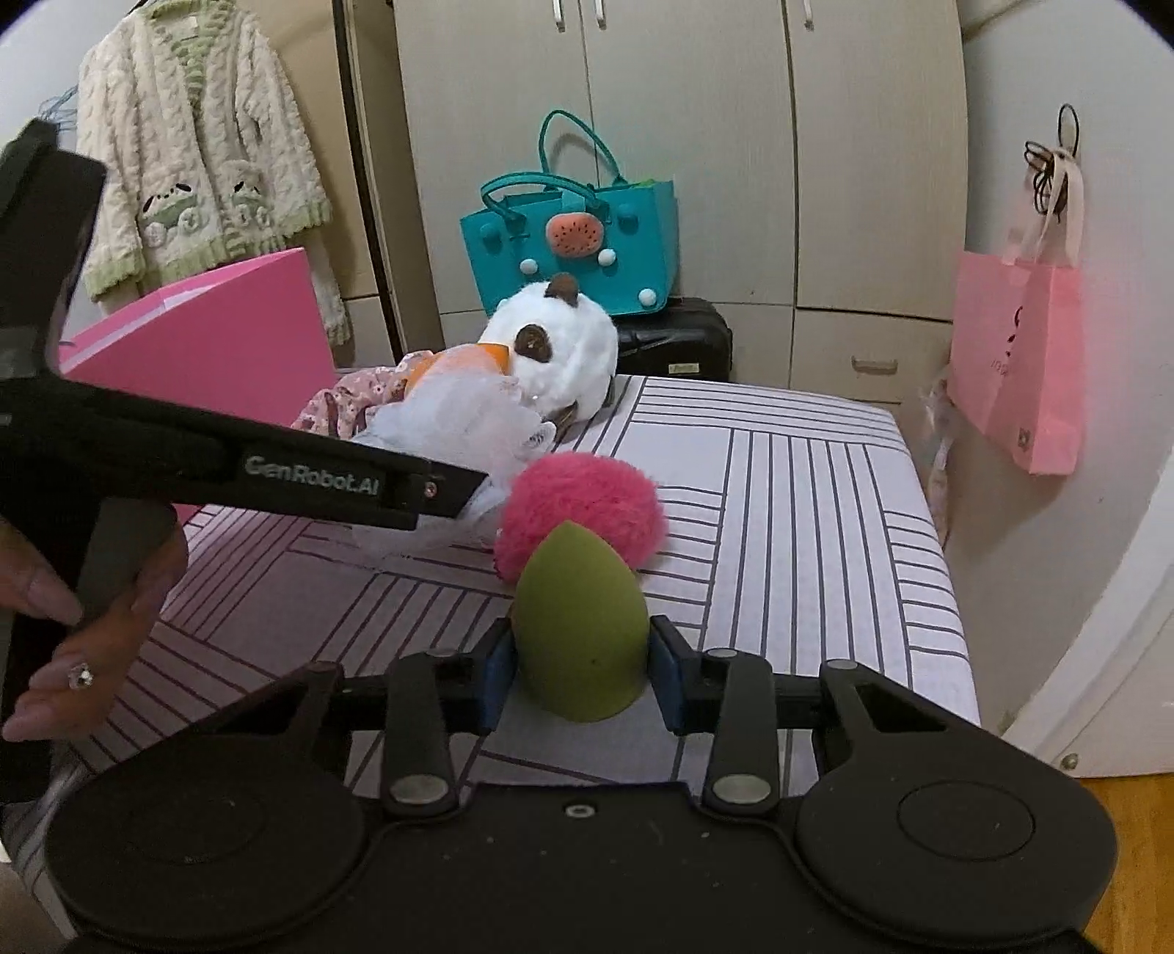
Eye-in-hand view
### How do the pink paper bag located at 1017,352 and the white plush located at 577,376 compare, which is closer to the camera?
Going with the white plush.

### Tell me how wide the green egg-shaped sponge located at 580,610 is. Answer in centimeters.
3 centimeters, roughly.

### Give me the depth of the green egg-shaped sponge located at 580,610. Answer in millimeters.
I'd estimate 126 millimeters.

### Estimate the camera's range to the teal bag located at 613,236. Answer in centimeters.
74 centimeters or so.

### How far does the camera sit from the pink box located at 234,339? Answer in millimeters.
265 millimeters from the camera.

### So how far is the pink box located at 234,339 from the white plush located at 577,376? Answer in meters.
That's roughly 0.21 meters.

